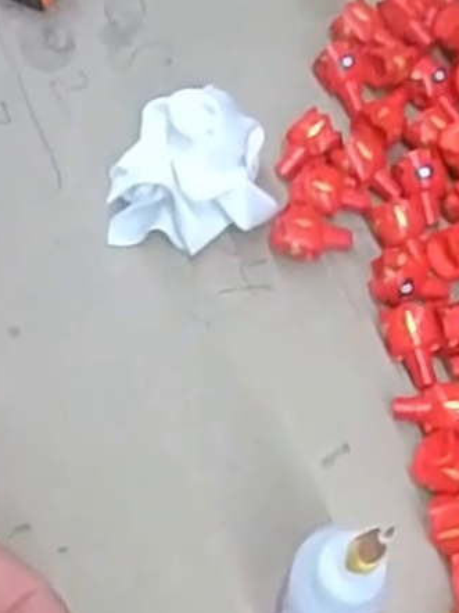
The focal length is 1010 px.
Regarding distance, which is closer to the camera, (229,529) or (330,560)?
(330,560)

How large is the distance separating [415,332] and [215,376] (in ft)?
0.207

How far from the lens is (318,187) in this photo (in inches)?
12.91

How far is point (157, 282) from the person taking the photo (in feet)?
1.077

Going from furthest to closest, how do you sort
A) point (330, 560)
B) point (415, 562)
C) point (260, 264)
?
point (260, 264), point (415, 562), point (330, 560)

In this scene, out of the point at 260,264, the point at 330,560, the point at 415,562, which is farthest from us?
the point at 260,264

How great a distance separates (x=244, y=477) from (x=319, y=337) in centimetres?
5.0

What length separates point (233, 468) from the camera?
12.25 inches

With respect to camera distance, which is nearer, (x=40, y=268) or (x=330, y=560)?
(x=330, y=560)

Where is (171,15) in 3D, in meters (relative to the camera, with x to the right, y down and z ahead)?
(-0.022, -0.105, 0.361)

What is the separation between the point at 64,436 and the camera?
31.0cm

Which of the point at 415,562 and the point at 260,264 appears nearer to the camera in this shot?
the point at 415,562

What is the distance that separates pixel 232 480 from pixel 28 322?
7.9 centimetres

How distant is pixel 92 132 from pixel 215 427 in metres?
0.107

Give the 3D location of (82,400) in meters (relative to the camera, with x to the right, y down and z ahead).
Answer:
(-0.044, 0.028, 0.315)

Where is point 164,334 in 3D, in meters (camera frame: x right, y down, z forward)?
(-0.020, 0.009, 0.324)

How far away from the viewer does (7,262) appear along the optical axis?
32.6 centimetres

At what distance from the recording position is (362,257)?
33.6cm

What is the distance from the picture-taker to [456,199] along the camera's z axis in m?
0.333

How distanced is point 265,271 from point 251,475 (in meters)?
0.065

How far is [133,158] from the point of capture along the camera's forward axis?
1.054 feet

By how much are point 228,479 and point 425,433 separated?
61 mm

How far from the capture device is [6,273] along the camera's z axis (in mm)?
325
